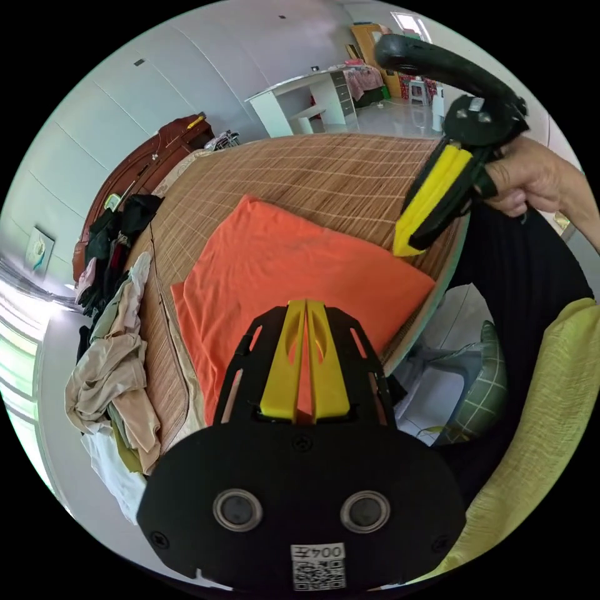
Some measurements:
- Is the camera more than 2m away from the spot at x=154, y=215? Return JSON.
- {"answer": false}
- Is the camera more than 0.7m away from the spot at x=162, y=220? Return JSON.
- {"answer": true}
- Is the camera more than 0.3m away from the spot at x=407, y=309? Return JSON.
- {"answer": false}
- Is the camera more than 0.8m away from the spot at x=319, y=184? Return JSON.
- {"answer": false}
- Is the camera more than 0.85m away from the spot at x=283, y=227? Return JSON.
- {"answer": false}
- Is the camera more than 0.16m away from the spot at x=307, y=277? Return JSON.
- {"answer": true}
- How far off is the spot at x=310, y=224 from whoever took this picture? Measure in m. Return JSON.
- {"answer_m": 0.340}
